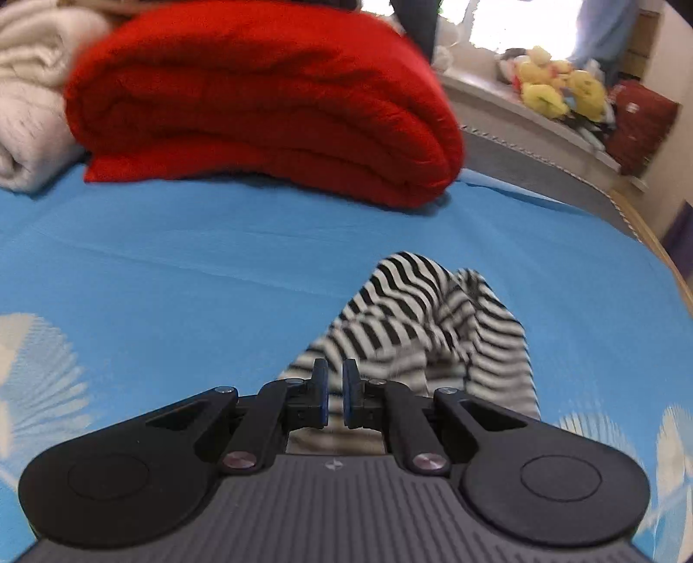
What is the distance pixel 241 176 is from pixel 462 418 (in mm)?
441

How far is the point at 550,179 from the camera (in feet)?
2.318

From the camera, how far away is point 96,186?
0.368m

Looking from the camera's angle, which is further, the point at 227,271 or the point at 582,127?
the point at 582,127

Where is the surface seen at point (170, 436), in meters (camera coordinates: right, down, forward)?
(-0.039, 0.034, 0.062)

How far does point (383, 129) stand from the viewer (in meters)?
0.335

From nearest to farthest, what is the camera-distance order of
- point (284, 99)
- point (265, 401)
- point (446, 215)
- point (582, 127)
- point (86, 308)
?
point (265, 401), point (86, 308), point (284, 99), point (446, 215), point (582, 127)

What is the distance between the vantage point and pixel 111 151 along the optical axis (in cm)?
35.4

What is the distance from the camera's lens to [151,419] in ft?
0.228

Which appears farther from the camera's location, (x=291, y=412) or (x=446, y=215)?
(x=446, y=215)

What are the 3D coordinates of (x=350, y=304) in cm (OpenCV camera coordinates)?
(1.0, 1.4, 30.2)

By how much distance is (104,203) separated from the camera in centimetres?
34.7

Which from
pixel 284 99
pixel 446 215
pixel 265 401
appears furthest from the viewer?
pixel 446 215

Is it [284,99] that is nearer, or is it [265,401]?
[265,401]

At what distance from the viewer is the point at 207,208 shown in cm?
37.3

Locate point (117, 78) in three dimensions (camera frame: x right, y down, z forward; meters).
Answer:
(-0.270, -0.256, 0.255)

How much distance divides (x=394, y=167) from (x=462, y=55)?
3.683ft

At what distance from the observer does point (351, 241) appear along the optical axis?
1.256ft

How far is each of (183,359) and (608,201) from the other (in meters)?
1.242

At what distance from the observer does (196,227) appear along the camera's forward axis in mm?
351

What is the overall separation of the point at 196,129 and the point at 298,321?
0.918 feet

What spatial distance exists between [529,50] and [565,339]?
1.046 m

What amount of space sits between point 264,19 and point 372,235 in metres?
0.297
